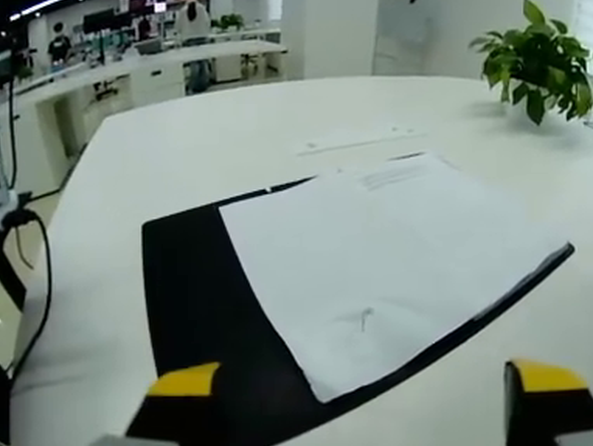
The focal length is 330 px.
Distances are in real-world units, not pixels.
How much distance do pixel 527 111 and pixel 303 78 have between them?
2377 mm

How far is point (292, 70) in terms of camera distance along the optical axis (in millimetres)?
2891

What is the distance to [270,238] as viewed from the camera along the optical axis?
37.3cm

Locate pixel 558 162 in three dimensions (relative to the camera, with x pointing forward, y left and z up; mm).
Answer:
(543, -568, 137)

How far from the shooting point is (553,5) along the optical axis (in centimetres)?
148.8

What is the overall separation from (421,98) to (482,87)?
511 millimetres

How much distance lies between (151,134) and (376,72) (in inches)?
143.03

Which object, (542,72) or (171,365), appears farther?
(542,72)

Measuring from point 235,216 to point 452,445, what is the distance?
0.344 m

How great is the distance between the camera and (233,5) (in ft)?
21.888

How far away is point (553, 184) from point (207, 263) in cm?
58.9

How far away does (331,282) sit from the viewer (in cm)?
31.2

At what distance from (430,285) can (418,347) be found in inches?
2.91

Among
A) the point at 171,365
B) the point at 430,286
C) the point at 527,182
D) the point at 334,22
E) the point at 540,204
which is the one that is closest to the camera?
the point at 171,365

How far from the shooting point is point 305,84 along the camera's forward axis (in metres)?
1.040

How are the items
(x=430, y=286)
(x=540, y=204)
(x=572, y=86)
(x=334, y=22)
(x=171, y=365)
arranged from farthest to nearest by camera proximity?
(x=334, y=22), (x=572, y=86), (x=540, y=204), (x=430, y=286), (x=171, y=365)

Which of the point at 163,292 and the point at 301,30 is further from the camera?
the point at 301,30

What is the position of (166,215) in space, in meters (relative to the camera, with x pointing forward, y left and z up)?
(0.429, 0.181, 0.010)

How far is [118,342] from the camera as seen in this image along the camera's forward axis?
0.865ft

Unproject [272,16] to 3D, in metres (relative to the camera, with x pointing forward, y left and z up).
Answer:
(5.990, 0.721, 4.351)

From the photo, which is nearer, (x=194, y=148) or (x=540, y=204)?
(x=540, y=204)

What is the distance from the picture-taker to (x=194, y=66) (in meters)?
4.086

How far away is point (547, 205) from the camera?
0.405 m
